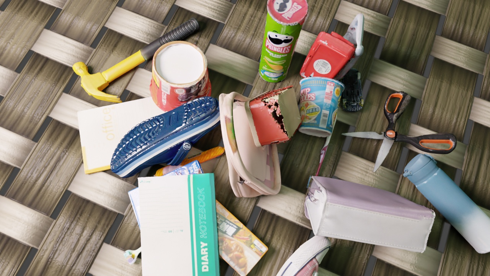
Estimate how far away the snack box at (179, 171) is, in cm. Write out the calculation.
Edges: (134, 213), (197, 160)
Real size ≈ 16.7 cm
Apparent size = sqrt((197 - 134)^2 + (213 - 160)^2) = 82 px
Focal length ≈ 350 px
Depth = focal length * real size / apparent size = 350 * 16.7 / 82 = 71.3 cm
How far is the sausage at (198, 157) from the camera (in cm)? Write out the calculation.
Edges: (155, 175), (224, 149)
Real size ≈ 15.7 cm
Apparent size = sqrt((224 - 155)^2 + (175 - 149)^2) = 74 px
Depth = focal length * real size / apparent size = 350 * 15.7 / 74 = 74.3 cm
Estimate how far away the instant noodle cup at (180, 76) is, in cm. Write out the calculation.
Edges: (174, 40), (174, 108)
Real size ≈ 14.4 cm
Apparent size = 108 - 40 = 68 px
Depth = focal length * real size / apparent size = 350 * 14.4 / 68 = 74.1 cm
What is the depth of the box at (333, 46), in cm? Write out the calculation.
Edges: (362, 13), (314, 76)
Real size ≈ 16.5 cm
Apparent size = sqrt((362 - 314)^2 + (76 - 13)^2) = 79 px
Depth = focal length * real size / apparent size = 350 * 16.5 / 79 = 73.1 cm
